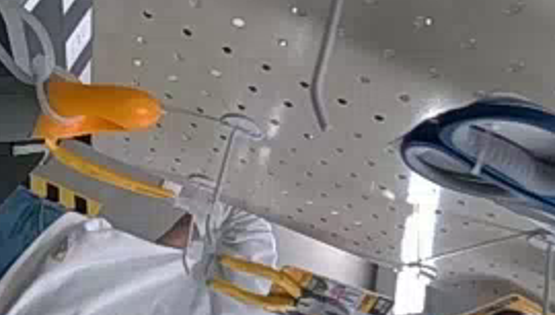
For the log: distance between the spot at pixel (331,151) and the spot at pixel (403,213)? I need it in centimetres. Best guess: 11.3 centimetres.
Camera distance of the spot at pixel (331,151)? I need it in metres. It's about 0.376 metres away.
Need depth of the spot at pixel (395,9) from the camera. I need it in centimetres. 23.8 centimetres.
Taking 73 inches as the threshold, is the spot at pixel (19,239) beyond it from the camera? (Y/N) N
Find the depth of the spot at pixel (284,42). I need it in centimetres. Around 28.0 centimetres.
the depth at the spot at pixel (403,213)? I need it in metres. 0.440 metres or so.
